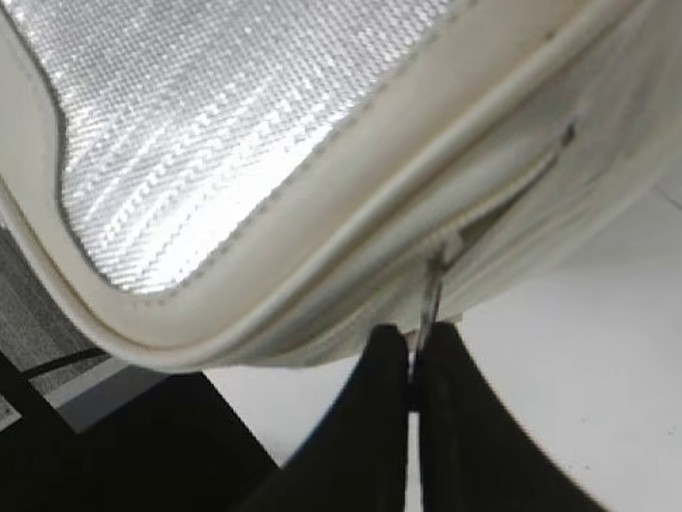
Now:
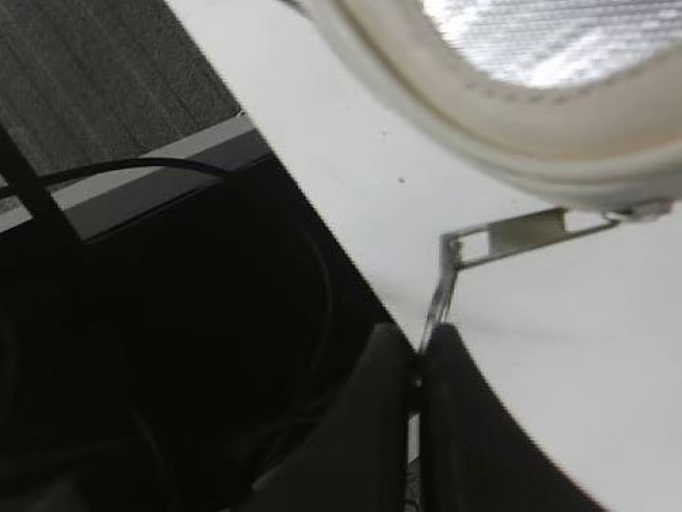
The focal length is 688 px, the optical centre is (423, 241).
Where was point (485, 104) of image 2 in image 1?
[121, 311]
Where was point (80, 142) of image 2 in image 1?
hidden
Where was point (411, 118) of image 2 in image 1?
[87, 327]
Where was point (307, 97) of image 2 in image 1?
hidden
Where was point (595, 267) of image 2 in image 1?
hidden
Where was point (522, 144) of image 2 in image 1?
[148, 340]
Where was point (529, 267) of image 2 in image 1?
hidden
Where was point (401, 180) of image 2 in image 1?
hidden
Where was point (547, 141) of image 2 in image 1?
[162, 335]
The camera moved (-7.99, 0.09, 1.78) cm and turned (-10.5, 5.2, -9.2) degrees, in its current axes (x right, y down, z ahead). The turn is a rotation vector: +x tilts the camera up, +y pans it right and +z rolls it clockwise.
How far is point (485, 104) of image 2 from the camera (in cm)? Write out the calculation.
Match in image 1: (121, 311)
Lens distortion: small
With the camera's turn undone = (121, 311) rotated by (10.5, -5.2, 9.2) degrees = (44, 128)
Disparity in x = 44 - 485 = -441 px
Pixels from centre = 44 - 423 = -379 px
Depth = (focal length · move right - pixels from centre · move ahead) / disparity = (688 · (-7.99) - (-379) · 1.78) / (-441) = (-5497.12 - (-674.62)) / (-441) = -4822.5 / (-441) = 10.9 cm
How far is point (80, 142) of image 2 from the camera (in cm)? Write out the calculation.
Match in image 1: hidden, so can't triangulate
Estimated depth ≈ 133.7 cm
